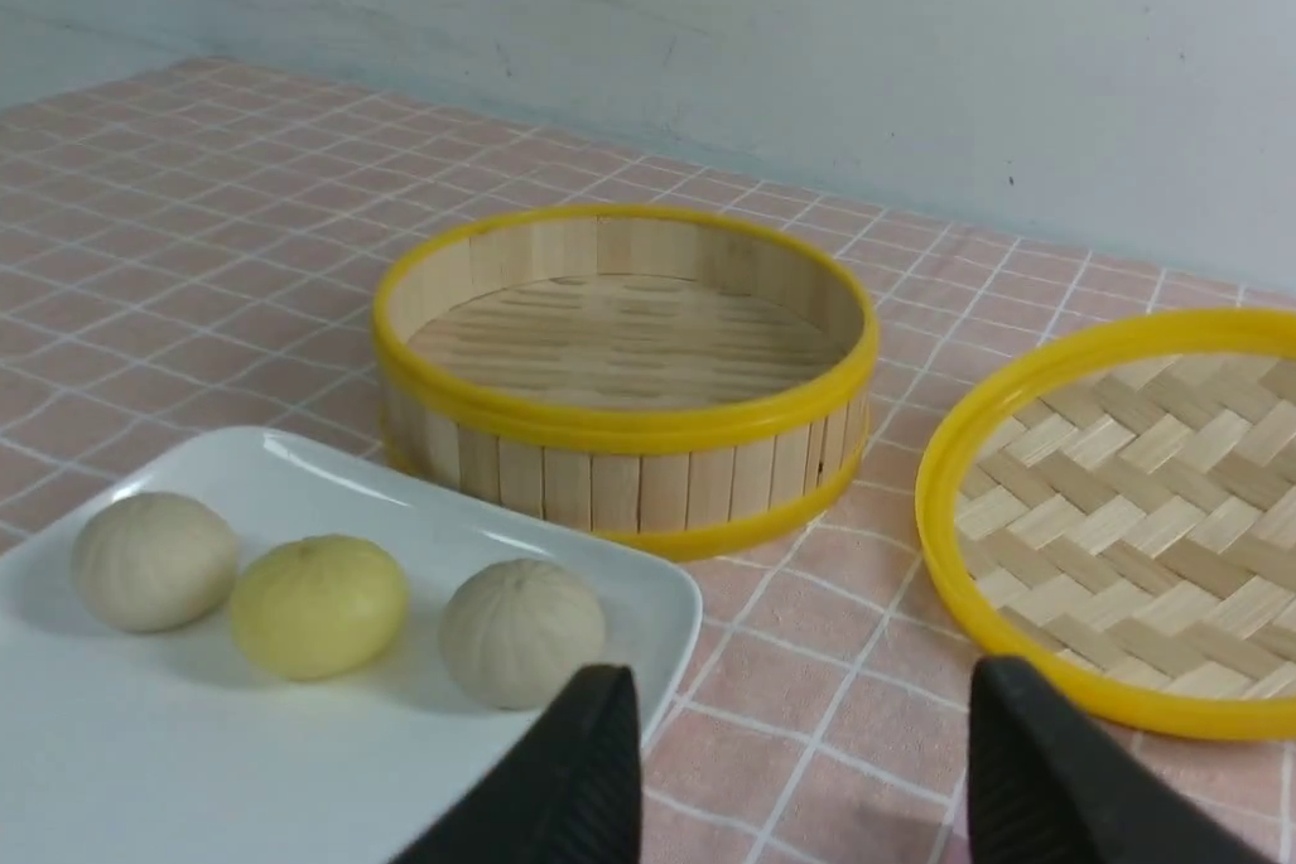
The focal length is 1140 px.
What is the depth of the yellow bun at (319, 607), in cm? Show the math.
Physical size ≈ 4.6 cm
Opposite edges: (302, 540), (336, 674)
Size in pixels = √((336 − 302)² + (674 − 540)²) = 138 px
Depth = focal length × physical size / size in pixels = 1140 × 4.6 / 138 = 38.0 cm
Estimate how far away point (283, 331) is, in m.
0.599
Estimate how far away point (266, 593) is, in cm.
36.9
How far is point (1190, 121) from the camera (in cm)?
71.3
